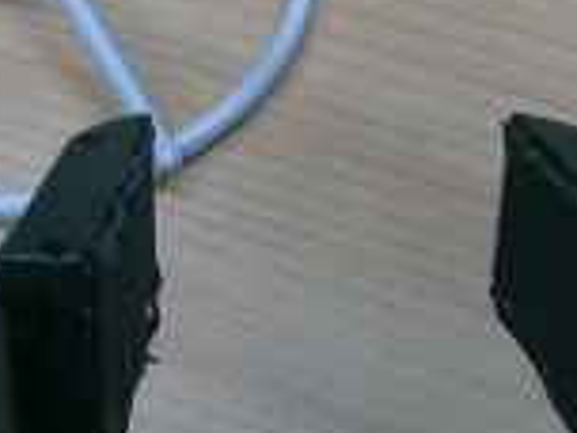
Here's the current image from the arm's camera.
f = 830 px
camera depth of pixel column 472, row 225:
16 centimetres
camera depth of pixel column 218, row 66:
18 centimetres
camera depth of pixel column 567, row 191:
8 centimetres
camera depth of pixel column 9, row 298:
7 centimetres
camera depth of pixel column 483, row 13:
19 centimetres
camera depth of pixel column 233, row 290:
16 centimetres
